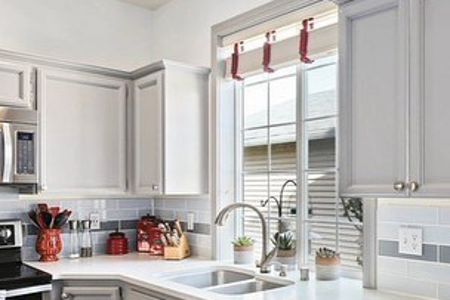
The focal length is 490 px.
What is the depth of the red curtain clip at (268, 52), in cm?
282.0
